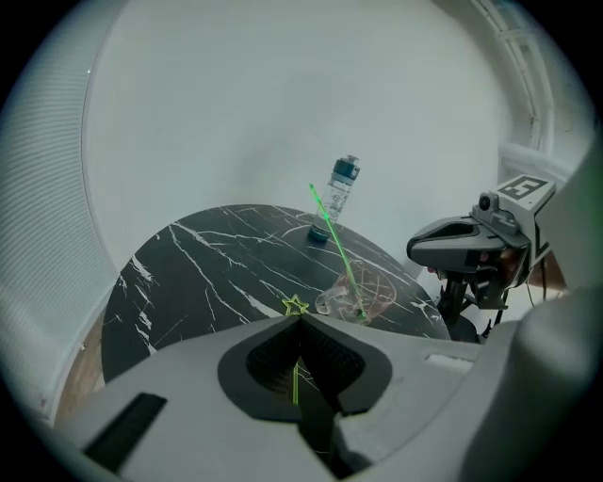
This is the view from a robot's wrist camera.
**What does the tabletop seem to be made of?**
It looks like black marble with white veins, or an imitation of it.

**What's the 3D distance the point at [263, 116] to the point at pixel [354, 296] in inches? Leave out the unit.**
28.2

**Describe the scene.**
A gripper's dark jaws reach over a round black table with white veins, set against a pale wall. A clear bottle with dark blue ends, a green stick, a yellow-green star and a clear item are in view. Another robotic gripper with a black-and-white marker is on the right.

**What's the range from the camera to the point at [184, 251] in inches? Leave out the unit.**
9.2

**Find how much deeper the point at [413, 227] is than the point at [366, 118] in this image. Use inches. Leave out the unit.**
13.8

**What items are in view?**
Bottle, green stick, star-topped stick, clear item, table, another gripper

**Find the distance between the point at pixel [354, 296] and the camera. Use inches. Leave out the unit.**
7.1

